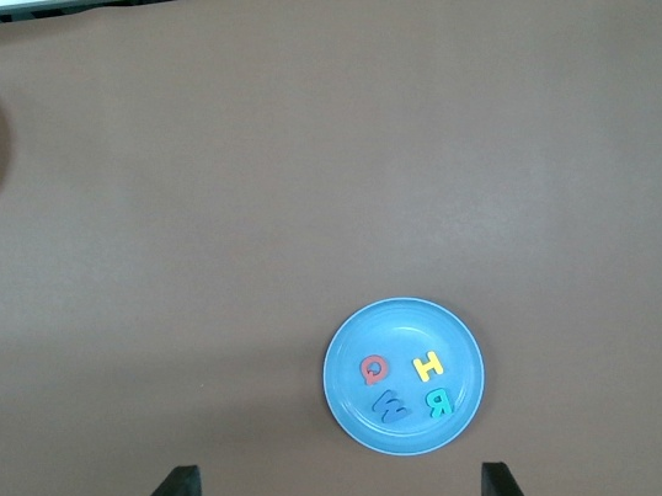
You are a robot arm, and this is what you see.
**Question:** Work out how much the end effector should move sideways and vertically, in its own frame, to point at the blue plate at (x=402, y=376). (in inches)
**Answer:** 2.0in to the right, then 3.5in down

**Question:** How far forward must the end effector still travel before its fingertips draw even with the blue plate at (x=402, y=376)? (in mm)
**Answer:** 428mm

